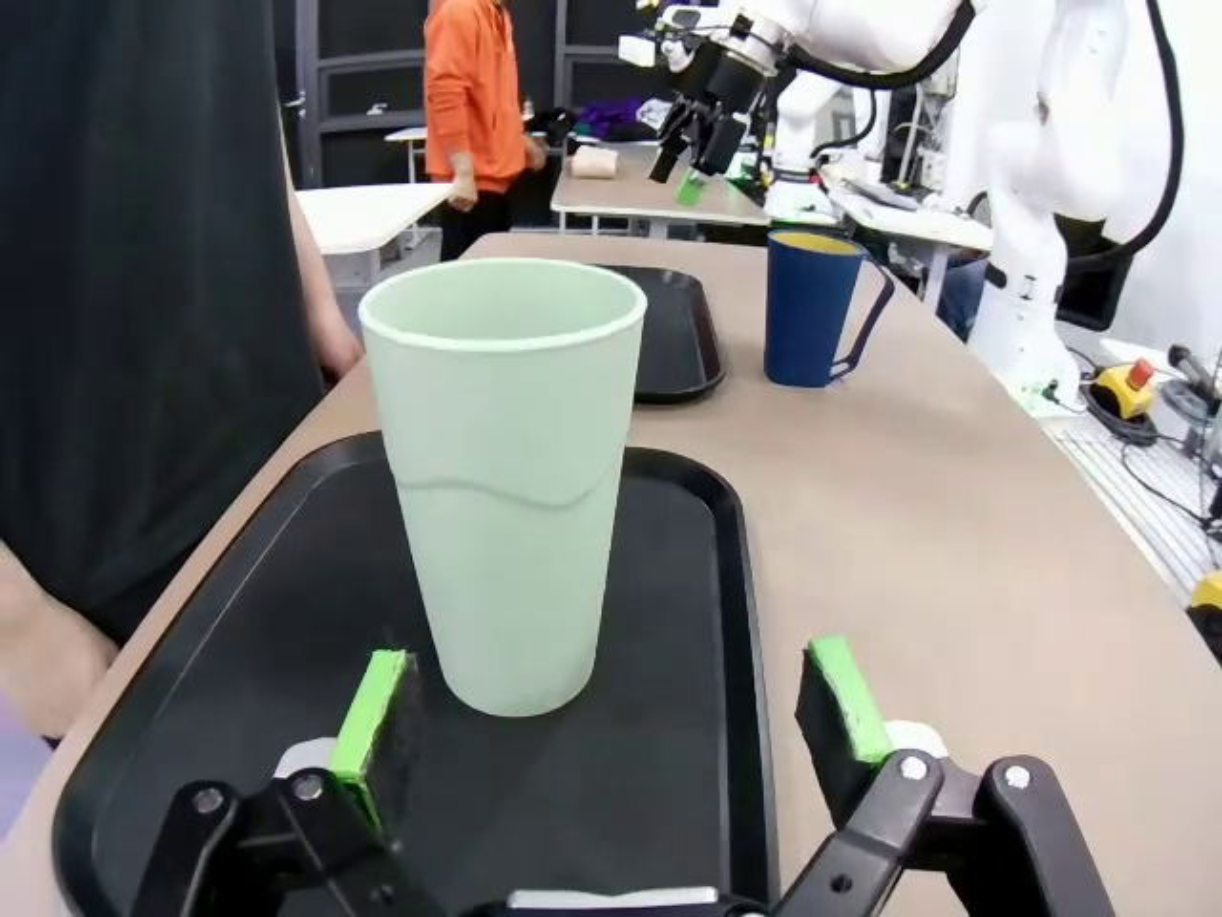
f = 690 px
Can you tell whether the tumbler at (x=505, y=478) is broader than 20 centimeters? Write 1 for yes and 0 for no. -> 0
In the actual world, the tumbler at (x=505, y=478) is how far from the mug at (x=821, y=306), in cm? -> My estimate is 39.3 centimeters.
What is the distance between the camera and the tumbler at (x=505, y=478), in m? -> That's 0.191 meters.
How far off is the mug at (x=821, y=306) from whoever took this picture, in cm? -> 50.7 centimeters from the camera.
